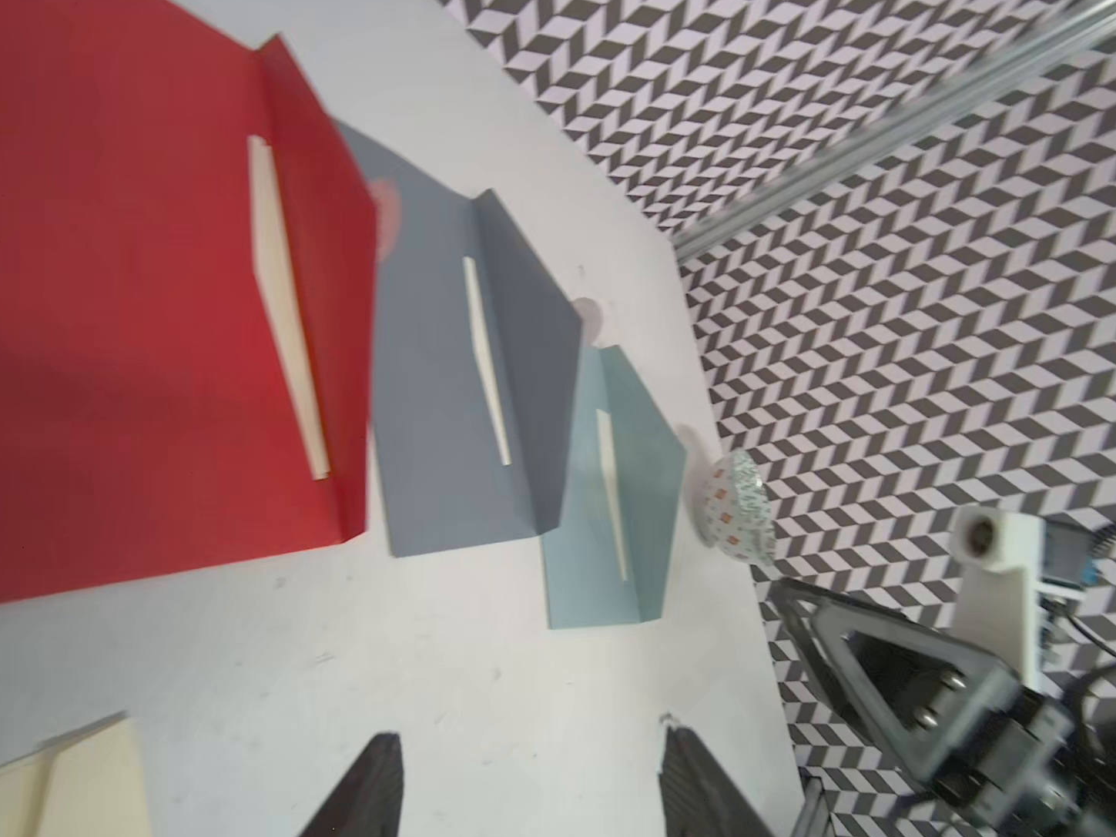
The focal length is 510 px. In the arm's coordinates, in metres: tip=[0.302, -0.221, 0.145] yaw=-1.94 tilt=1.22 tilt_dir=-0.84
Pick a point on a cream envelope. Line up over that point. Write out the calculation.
Cream envelope: at (50, 817)
Spot straight below the gripper: (200, 754)
Error right in the image ~ -0.035 m
Error up in the image ~ -0.013 m
Image right, in the arm's axes = (cos(yaw), sin(yaw)) = (cos(-1.94), sin(-1.94)) = (-0.361, -0.933)
Image up, in the arm's axes = (-sin(yaw), cos(yaw)) = (0.933, -0.361)
Move = error right * image right + error up * image up = -0.035 * (-0.361, -0.933) + (-0.013) * (0.933, -0.361) = (0.001, 0.037) m
New position = tip + move = (0.302, -0.221) + (0.001, 0.037) = (0.303, -0.184) m
Length of the move = sqrt(0.001**2 + 0.037**2) = 0.037 m
Lined up to begin with (within 0.02 m)? 0.037 >= 0.02, so no
